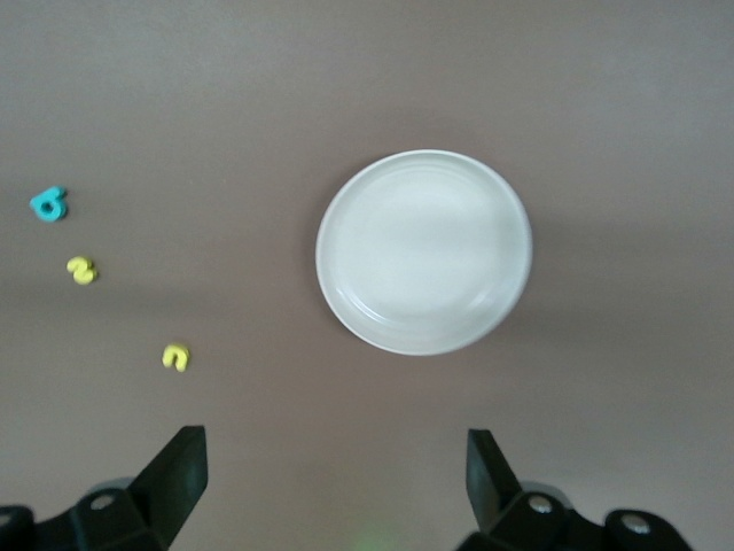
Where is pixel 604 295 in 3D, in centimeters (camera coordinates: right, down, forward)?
(24.1, 1.9, 45.2)

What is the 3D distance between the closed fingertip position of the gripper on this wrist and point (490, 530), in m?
0.08

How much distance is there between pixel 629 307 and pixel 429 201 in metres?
0.24

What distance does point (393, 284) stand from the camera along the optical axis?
0.44 meters

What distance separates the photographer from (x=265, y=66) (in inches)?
14.95

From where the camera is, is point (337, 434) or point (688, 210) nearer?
point (688, 210)

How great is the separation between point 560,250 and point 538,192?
6.4 centimetres

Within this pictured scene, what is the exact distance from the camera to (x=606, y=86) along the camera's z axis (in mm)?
387

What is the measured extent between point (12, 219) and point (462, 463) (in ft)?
1.77

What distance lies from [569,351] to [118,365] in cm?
48.5

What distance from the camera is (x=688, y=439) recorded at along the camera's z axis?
1.679 feet

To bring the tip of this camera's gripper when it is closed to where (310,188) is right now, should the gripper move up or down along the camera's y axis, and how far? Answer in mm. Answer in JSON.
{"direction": "up", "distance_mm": 142}

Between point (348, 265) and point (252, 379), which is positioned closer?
point (348, 265)

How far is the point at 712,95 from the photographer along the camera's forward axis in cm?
39.0

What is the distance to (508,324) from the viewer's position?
1.516 ft

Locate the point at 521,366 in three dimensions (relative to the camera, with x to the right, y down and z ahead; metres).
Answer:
(0.164, 0.097, 0.479)

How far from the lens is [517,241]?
0.41 metres

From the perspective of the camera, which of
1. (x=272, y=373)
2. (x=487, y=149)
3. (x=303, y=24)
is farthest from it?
(x=272, y=373)

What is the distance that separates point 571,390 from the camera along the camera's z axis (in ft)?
1.60

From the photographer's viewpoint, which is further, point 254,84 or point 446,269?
point 446,269

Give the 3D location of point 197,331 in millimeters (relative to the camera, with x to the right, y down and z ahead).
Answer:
(-180, 56, 463)

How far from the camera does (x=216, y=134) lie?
1.306 ft

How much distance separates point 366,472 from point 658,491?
0.36 m

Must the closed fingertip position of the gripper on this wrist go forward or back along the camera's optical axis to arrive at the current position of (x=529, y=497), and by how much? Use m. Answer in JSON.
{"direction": "back", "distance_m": 0.056}

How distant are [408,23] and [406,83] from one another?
0.153 ft

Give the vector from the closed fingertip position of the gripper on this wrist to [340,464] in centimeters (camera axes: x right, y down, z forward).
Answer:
(-2.4, 16.1, 35.8)

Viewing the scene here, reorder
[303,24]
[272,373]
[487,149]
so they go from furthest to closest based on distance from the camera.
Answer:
[272,373]
[487,149]
[303,24]
